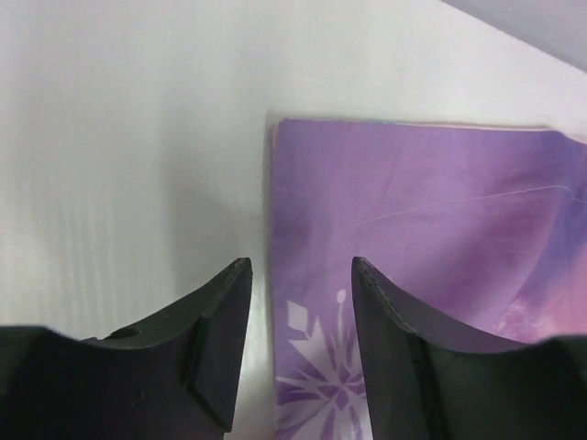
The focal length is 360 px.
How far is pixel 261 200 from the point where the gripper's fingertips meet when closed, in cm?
3.2

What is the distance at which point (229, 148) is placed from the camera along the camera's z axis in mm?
142

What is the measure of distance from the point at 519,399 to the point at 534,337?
0.30m

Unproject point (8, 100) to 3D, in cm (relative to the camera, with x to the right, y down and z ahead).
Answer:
(-8.8, -3.6, 10.7)

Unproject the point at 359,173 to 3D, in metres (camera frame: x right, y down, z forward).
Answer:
(0.030, -0.023, 0.173)

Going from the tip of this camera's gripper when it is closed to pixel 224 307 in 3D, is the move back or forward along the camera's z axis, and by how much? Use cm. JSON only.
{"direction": "back", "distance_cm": 4.9}

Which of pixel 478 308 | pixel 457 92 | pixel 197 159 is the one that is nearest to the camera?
pixel 197 159

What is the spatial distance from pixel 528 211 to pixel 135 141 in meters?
0.25

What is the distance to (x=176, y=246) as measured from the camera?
0.14m

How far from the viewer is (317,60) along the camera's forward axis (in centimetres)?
15.6

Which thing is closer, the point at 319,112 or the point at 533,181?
the point at 319,112

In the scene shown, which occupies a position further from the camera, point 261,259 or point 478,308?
point 478,308

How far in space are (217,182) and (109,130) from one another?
0.137ft

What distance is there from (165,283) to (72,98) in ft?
0.23

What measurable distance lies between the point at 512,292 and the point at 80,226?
0.26 metres

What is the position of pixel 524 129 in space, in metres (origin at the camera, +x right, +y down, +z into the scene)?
(0.151, -0.061, 0.237)

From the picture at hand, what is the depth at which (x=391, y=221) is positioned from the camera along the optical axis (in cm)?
18.8

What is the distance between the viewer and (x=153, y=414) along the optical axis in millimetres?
61

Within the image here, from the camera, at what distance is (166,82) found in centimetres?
12.8

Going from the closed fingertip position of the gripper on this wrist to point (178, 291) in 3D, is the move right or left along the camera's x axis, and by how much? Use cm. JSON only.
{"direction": "left", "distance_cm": 4.8}

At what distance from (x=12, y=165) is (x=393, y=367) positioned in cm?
12.5

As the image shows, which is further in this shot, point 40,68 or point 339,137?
point 339,137

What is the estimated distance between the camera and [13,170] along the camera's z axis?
110mm

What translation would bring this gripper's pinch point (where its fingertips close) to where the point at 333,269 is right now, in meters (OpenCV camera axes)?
(0.016, 0.004, 0.023)

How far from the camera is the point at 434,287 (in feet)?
0.69

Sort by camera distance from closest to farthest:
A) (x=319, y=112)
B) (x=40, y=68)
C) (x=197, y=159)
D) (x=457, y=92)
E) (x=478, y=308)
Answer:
1. (x=40, y=68)
2. (x=197, y=159)
3. (x=319, y=112)
4. (x=457, y=92)
5. (x=478, y=308)

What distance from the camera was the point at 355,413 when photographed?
0.19m
